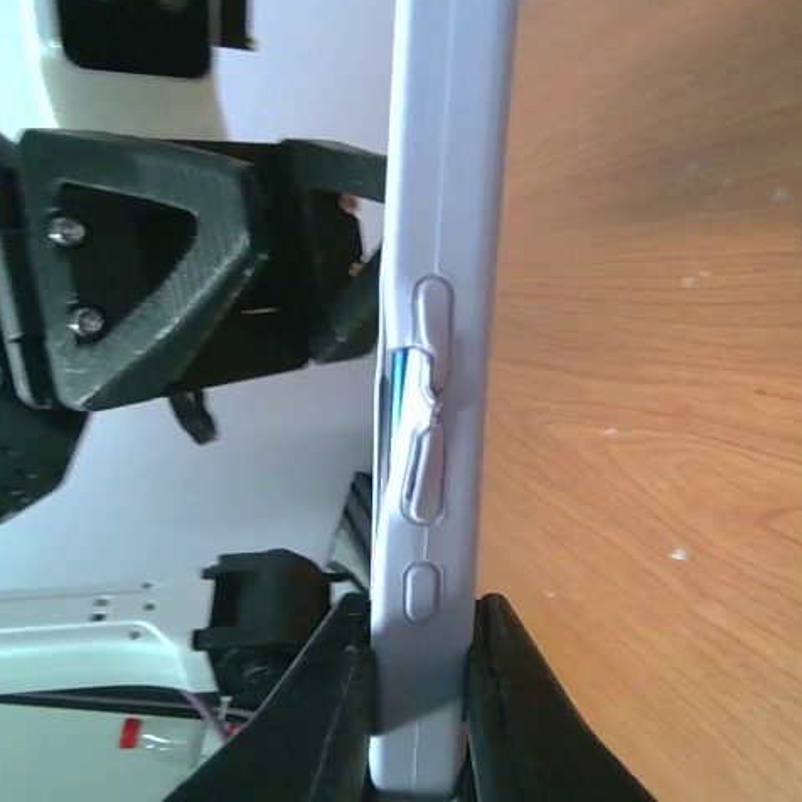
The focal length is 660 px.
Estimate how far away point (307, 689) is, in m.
0.06
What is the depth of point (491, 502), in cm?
43.9
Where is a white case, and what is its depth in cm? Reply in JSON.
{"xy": [452, 36], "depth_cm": 6.2}
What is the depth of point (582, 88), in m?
0.47
